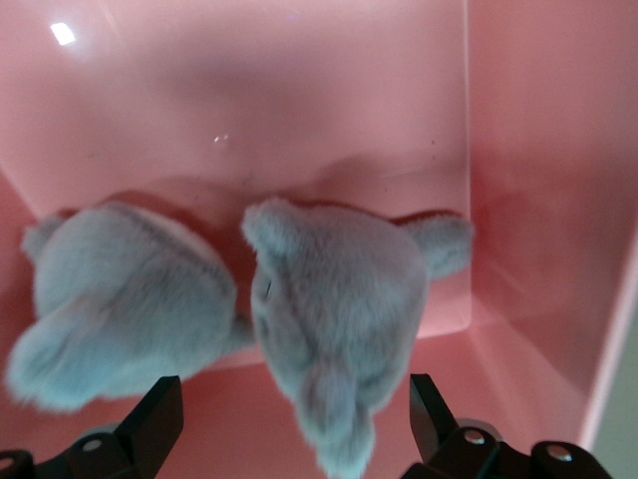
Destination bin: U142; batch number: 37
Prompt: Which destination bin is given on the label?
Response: U142

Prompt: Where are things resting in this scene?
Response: They are inside a smooth, shiny pink container.

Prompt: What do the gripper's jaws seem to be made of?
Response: Black plastic or metal

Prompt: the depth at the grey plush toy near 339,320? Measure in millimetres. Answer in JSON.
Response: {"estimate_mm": 145}

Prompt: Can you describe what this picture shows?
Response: Two fuzzy grey-blue plush toys lie in a pink bin, with the black jaws of a gripper at the bottom edge.

